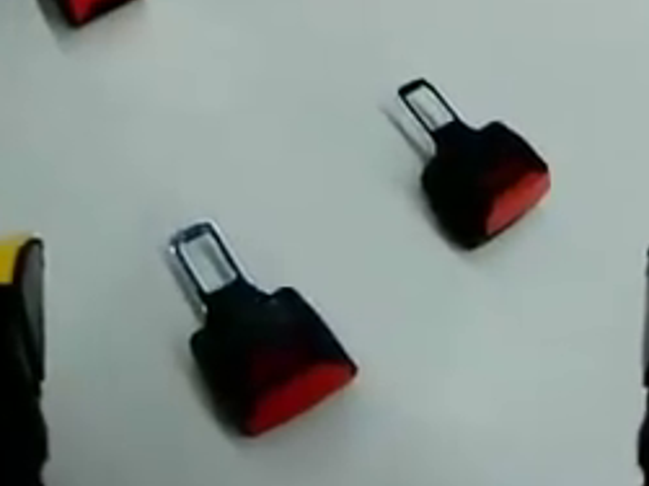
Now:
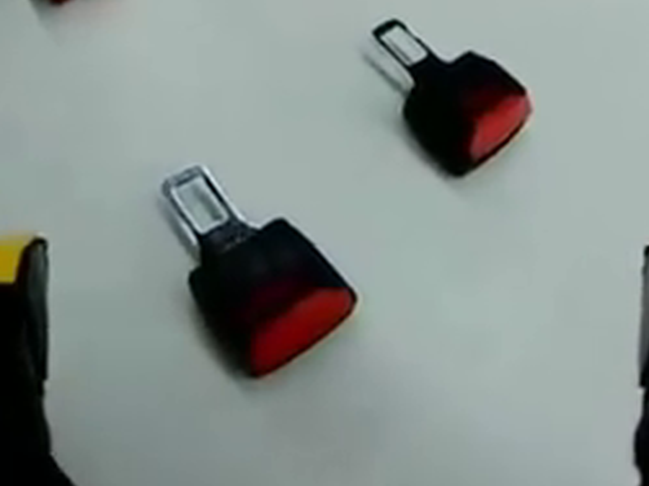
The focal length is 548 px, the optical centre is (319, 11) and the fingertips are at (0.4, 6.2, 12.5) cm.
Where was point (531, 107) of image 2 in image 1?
[549, 184]
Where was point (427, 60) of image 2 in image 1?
[452, 125]
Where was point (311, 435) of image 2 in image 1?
out of view
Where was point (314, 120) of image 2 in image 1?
[331, 179]
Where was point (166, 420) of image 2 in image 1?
[160, 468]
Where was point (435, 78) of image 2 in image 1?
[459, 147]
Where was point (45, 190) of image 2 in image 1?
[55, 221]
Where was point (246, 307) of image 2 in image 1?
[246, 373]
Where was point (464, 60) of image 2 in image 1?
[489, 130]
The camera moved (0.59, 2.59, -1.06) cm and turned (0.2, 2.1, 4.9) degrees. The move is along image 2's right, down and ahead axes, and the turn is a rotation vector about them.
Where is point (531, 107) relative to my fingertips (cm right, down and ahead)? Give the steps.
Match in image 1: (549, 184)
Lens distortion: too large to triangulate
Estimated depth ≈ 24.9 cm
Right of the camera ≈ 10.2 cm
Down from the camera ≈ 4.7 cm
From the fingertips = (right, down, depth) - fingertips = (10.2, 4.7, 24.9) - (0.4, 6.2, 12.5) = (9.8, -1.5, 12.4) cm
Between the fingers? no
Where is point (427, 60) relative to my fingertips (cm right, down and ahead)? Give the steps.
Match in image 1: (452, 125)
Lens distortion: small
With the camera's turn undone = (452, 125) rotated by (-0.2, -2.1, -4.9) degrees = (440, 115)
Disparity in y = 115 - 60 = 55 px
Pixels from centre = 115 - 11 = 104 px
Depth = (focal length * move down - pixels from centre * move ahead) / disparity = (548 * 2.59 - 104 * (-1.06)) / 55 = (1419.32 - (-110.24)) / 55 = 1529.56 / 55 = 27.8 cm
Right of the camera ≈ 5.6 cm
Down from the camera ≈ 2.6 cm
From the fingertips = (right, down, depth) - fingertips = (5.6, 2.6, 27.8) - (0.4, 6.2, 12.5) = (5.2, -3.6, 15.3) cm
Between the fingers? no
